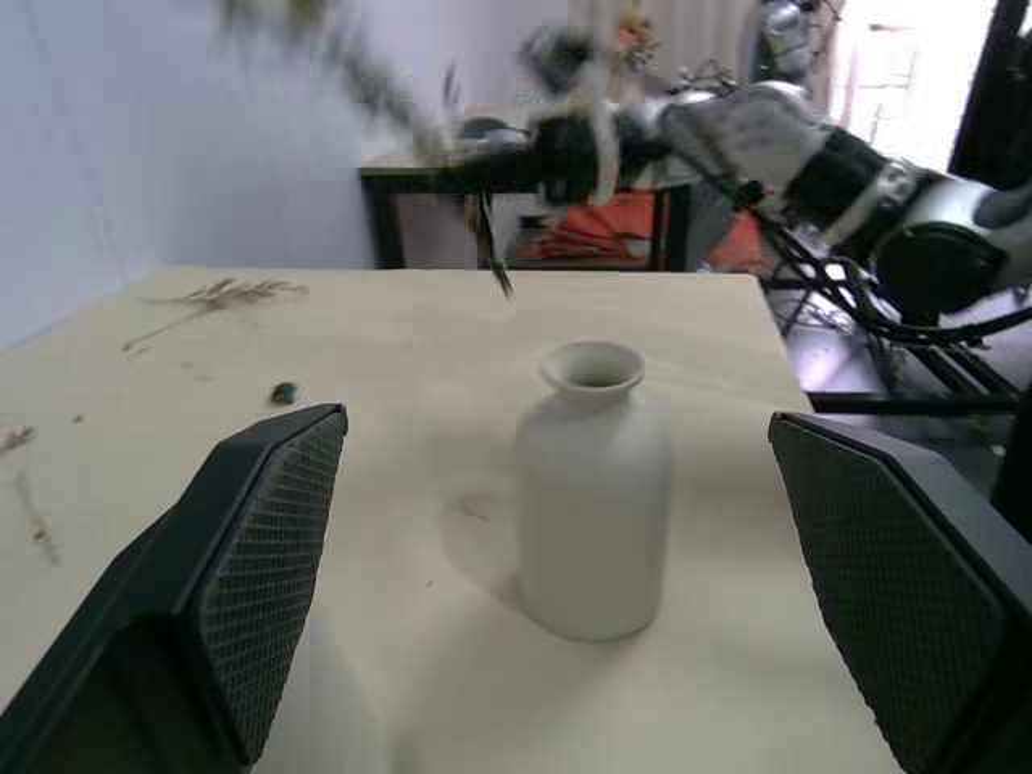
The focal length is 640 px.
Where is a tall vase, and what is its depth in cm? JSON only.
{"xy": [592, 444], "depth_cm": 26.0}
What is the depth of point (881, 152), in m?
0.36
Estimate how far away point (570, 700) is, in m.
0.28
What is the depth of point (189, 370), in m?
0.58
